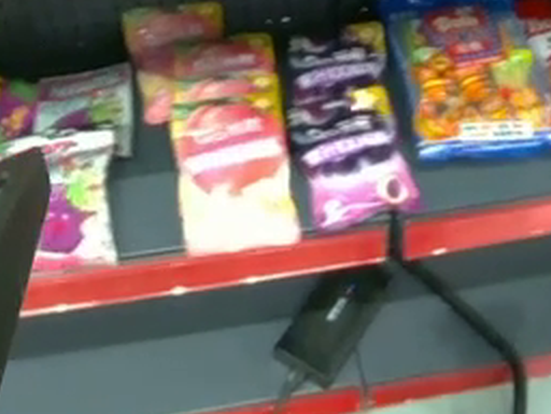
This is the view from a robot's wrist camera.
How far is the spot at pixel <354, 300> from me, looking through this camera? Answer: 1.061 m
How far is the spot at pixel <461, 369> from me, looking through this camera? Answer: 1.059 m
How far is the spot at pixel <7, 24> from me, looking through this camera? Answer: 0.798 m
